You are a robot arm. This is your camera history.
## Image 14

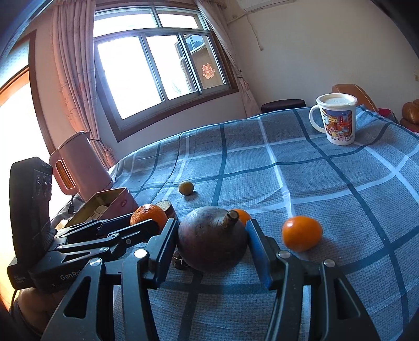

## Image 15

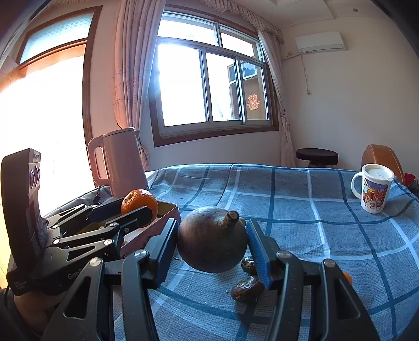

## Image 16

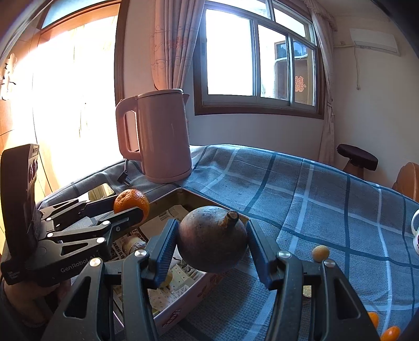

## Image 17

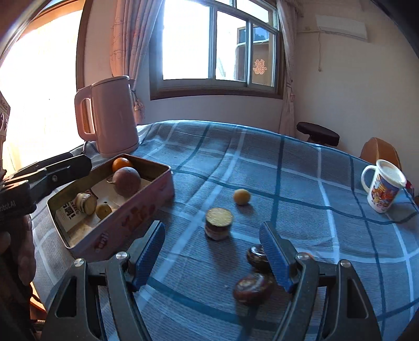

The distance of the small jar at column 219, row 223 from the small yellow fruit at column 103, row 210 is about 6.7 in.
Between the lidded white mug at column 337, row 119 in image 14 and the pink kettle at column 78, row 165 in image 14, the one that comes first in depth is the lidded white mug.
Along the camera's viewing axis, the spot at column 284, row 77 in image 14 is 71.0 in out.
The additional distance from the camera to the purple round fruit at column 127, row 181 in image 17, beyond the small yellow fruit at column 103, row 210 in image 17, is 1.5 in.
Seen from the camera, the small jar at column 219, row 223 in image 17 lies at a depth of 7.2 in.
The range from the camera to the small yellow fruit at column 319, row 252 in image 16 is 6.8 in.
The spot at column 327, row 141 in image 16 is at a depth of 70.6 in.
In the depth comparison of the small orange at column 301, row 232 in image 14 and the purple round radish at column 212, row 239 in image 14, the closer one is the purple round radish.
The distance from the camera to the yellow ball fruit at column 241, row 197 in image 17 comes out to 9.7 in.
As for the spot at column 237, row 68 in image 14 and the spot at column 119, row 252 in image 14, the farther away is the spot at column 237, row 68 in image 14.
